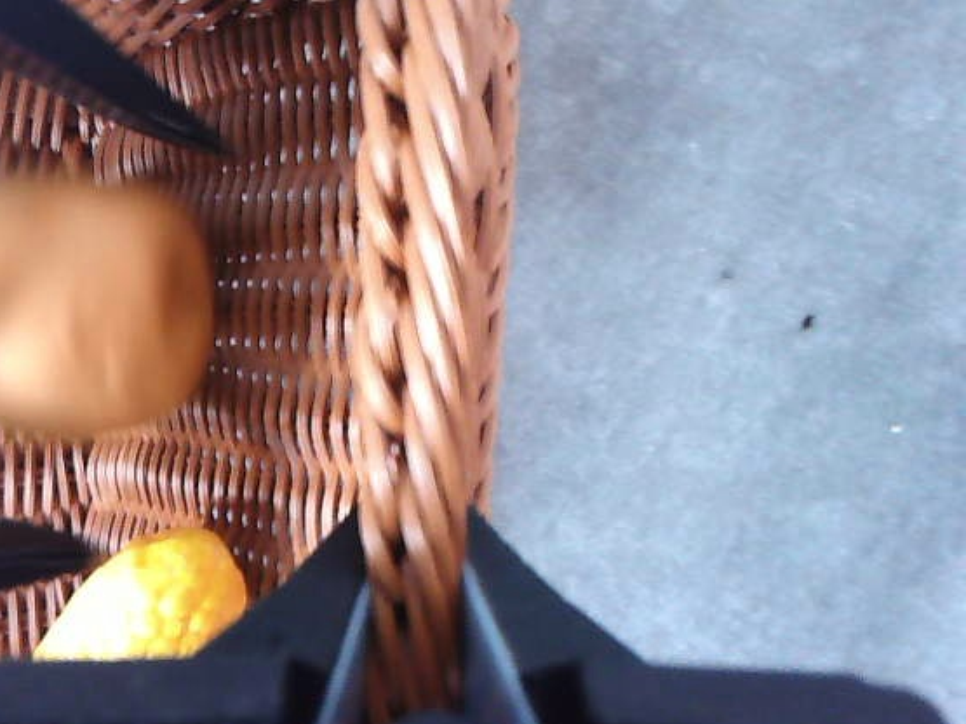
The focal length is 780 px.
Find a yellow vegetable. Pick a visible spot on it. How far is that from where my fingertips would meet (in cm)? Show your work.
Where the fingertips would meet: at (429, 546), depth ≈ 12.3 cm
Yellow vegetable: at (150, 601), depth ≈ 17.3 cm
Forward = object depth - fingertip depth = 17.3 - 12.3 = 5.0 cm
Right of the fingertips ≈ -6.1 cm
Down from the fingertips ≈ 2.4 cm
Straight-line distance = √(forward² + right² + down²) = √(5.0² + (-6.1)² + 2.4²) = 8.2 cm
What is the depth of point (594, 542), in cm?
23.5
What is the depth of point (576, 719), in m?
0.063
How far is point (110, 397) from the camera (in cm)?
17.5
